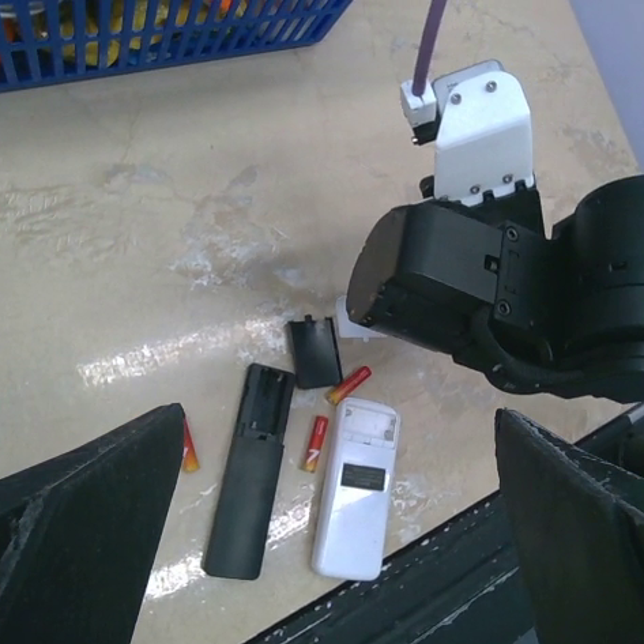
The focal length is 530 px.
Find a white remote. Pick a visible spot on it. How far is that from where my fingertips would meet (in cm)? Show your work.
Where the fingertips would meet: at (337, 419), depth ≈ 14.8 cm
White remote: at (356, 496), depth ≈ 40.2 cm
Forward = object depth − fingertip depth = 40.2 − 14.8 = 25.4 cm
Right of the fingertips ≈ 0.0 cm
Down from the fingertips ≈ 10.1 cm
Straight-line distance = √(forward² + right² + down²) = √(25.4² + 0.0² + 10.1²) = 27.3 cm
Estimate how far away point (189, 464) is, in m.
0.363
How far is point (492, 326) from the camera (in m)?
0.230
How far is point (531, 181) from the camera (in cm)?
31.6
